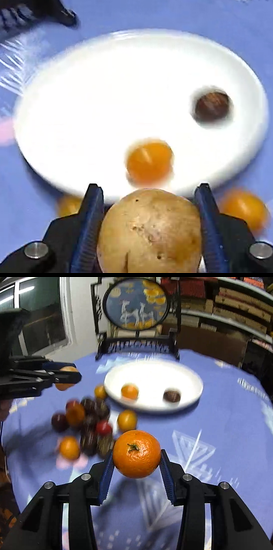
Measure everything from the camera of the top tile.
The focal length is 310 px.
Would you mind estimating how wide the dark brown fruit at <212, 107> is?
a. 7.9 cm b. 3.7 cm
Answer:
b
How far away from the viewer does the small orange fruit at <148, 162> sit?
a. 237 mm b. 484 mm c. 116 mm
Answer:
a
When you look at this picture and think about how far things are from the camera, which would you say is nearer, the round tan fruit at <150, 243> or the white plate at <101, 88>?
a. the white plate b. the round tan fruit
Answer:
b
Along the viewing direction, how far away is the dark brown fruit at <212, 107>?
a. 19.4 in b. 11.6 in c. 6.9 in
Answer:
b
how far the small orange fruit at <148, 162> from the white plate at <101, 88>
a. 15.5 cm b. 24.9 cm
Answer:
a
